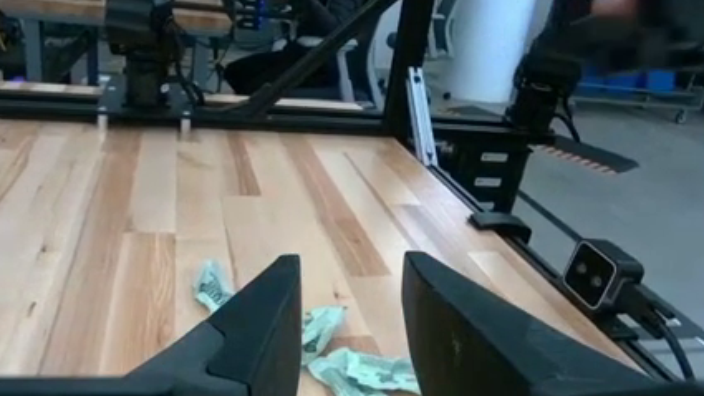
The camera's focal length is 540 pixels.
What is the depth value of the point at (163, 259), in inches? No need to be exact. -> approximately 17 inches
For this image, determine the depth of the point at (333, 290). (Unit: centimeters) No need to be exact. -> approximately 43 centimeters
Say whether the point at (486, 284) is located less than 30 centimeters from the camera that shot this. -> no
